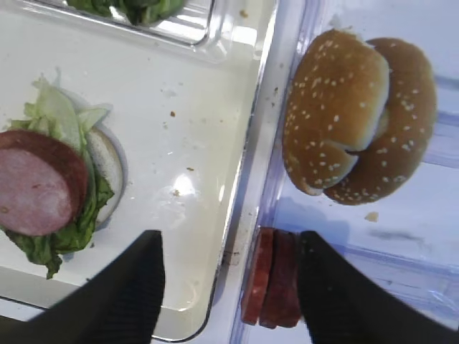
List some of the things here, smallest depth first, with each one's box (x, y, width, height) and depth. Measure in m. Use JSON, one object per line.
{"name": "sesame seed bun", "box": [283, 29, 106, 166], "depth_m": 0.158}
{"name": "sesame seed bun", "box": [325, 38, 112, 167], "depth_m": 0.162}
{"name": "red sausage slice", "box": [242, 227, 31, 98], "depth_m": 0.205}
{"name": "red sausage slice", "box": [260, 230, 41, 99], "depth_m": 0.212}
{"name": "red sausage slice", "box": [0, 130, 87, 106], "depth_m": 0.223}
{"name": "clear plastic container", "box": [14, 0, 232, 62], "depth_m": 0.239}
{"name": "green lettuce", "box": [4, 77, 109, 202], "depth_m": 0.245}
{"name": "bottom bread bun", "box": [86, 127, 39, 99], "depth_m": 0.252}
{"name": "white tray", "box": [0, 0, 276, 341], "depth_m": 0.255}
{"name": "clear plastic container", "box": [258, 0, 201, 329], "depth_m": 0.257}

